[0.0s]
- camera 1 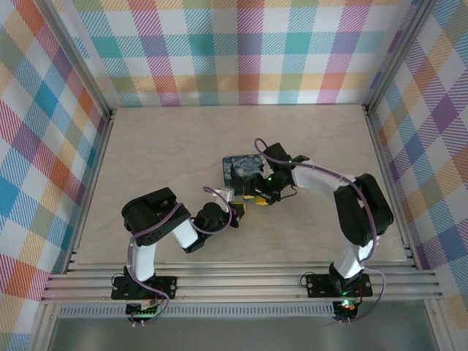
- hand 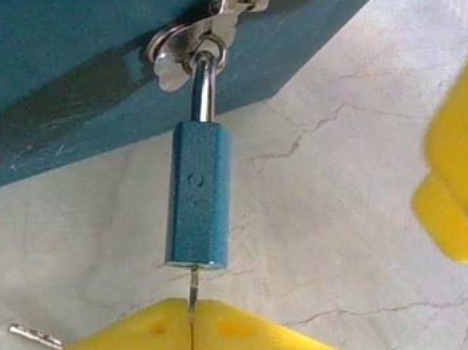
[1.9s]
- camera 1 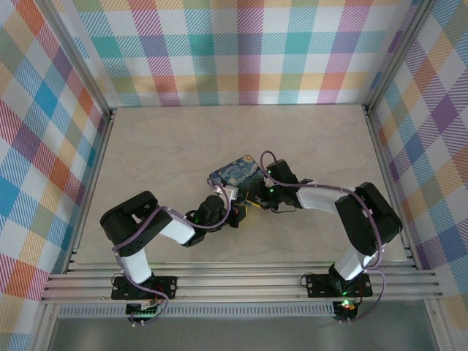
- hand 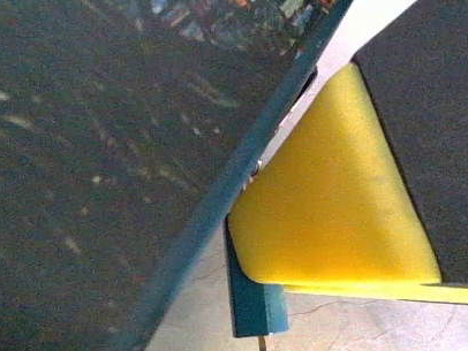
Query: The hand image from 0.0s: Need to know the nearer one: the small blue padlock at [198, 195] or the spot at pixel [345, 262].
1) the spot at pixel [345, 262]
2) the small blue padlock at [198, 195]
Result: 2)
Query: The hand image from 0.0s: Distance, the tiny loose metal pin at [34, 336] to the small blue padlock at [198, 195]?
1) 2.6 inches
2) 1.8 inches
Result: 2)
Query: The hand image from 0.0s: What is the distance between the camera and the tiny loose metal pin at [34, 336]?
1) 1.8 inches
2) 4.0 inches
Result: 2)
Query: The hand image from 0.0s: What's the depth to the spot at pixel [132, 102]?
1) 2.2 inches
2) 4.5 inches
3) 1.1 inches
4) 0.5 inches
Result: 2)
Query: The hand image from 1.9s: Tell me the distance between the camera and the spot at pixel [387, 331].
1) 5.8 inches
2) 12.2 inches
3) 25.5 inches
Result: 1)
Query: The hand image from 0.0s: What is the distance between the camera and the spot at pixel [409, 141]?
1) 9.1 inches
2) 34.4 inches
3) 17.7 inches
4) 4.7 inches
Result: 1)
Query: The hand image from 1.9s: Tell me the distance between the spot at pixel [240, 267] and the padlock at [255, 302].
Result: 0.3 inches.
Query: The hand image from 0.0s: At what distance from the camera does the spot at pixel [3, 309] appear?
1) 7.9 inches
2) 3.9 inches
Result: 2)
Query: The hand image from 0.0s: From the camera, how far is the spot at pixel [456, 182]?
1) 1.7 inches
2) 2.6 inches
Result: 2)
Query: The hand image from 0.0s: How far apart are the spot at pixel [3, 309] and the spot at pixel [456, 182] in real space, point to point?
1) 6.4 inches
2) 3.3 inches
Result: 2)
